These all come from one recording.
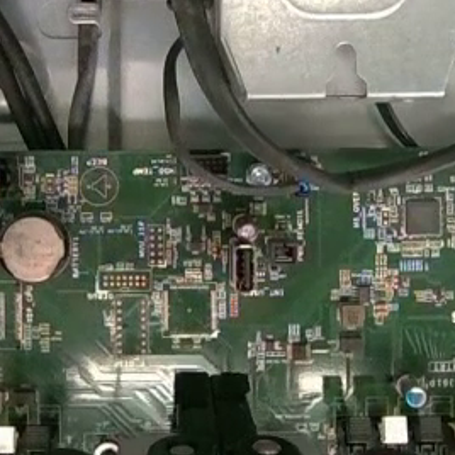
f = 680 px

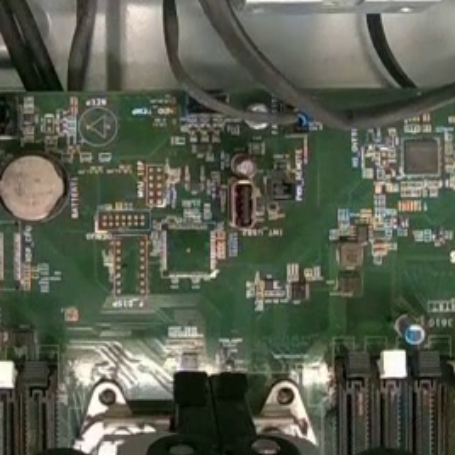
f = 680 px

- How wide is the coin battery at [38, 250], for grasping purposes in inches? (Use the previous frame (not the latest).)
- 0.9in
